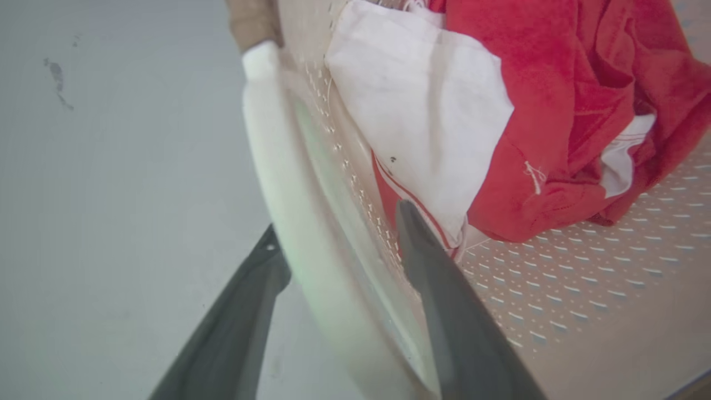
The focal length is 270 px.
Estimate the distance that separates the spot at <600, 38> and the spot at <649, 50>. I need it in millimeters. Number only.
42
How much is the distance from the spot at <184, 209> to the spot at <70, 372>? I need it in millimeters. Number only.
198
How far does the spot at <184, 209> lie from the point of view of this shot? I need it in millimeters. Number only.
235
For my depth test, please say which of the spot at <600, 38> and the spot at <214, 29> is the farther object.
spot at <214, 29>
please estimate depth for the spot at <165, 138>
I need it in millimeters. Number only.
227
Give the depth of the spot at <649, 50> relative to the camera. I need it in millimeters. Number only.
180
